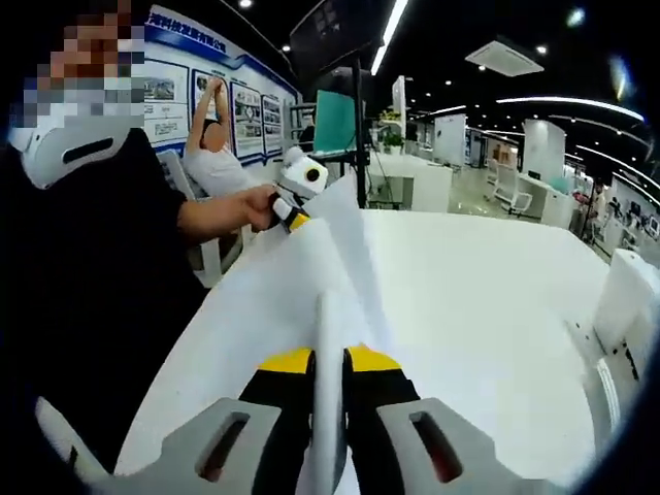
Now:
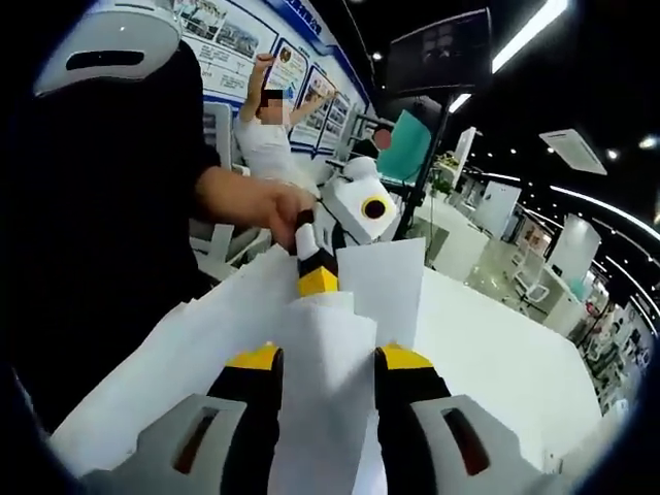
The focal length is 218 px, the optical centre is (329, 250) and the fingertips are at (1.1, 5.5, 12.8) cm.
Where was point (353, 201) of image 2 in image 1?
[297, 176]
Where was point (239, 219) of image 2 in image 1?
[221, 229]
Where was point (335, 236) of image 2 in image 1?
[296, 200]
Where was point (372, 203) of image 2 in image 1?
[310, 172]
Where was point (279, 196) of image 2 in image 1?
[248, 197]
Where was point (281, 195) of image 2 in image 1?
[248, 196]
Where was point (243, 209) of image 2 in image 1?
[221, 221]
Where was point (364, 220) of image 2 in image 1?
[309, 184]
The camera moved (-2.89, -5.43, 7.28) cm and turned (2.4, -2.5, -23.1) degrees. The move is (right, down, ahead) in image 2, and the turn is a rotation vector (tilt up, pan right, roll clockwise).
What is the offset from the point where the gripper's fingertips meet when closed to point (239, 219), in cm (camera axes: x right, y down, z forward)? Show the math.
In image 1: (221, 229)
Lens distortion: too large to triangulate
Depth ≈ 30.1 cm
Right of the camera ≈ -13.2 cm
Down from the camera ≈ -4.7 cm
From the fingertips = (right, down, depth) − fingertips = (-13.2, -4.7, 30.1) − (1.1, 5.5, 12.8) = (-14.3, -10.2, 17.3) cm
Between the fingers? no
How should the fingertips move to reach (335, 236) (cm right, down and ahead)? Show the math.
In image 1: (296, 200)
Lens distortion: too large to triangulate
Depth ≈ 23.4 cm
Right of the camera = (x − centre x) × depth / focal length = (335 − 329) × 23.4 / 218 = 0.6 cm
Down from the camera = (y − centre y) × depth / focal length = (236 − 250) × 23.4 / 218 = -1.5 cm
From the fingertips = (right, down, depth) − fingertips = (0.6, -1.5, 23.4) − (1.1, 5.5, 12.8) = (-0.5, -7.0, 10.6) cm
Between the fingers? no
